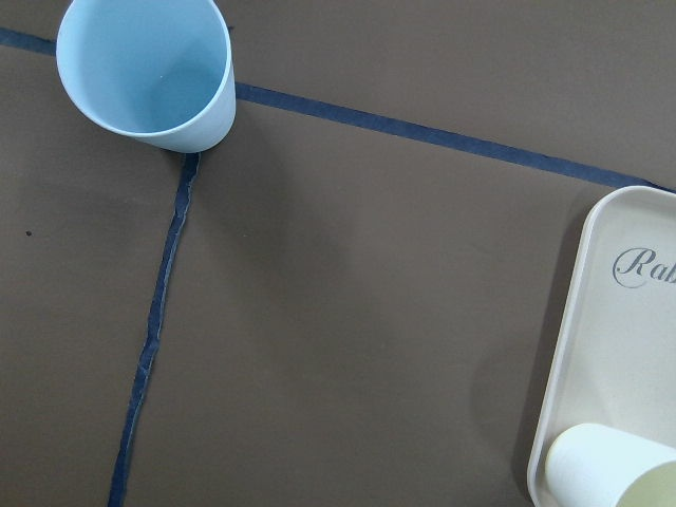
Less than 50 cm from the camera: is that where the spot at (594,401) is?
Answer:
yes
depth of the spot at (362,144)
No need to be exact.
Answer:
31 cm
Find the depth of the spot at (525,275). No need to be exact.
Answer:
31 cm
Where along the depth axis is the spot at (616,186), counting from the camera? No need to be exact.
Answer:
32 cm
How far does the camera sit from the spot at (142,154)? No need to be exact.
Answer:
30 cm
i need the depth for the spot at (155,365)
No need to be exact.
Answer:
30 cm
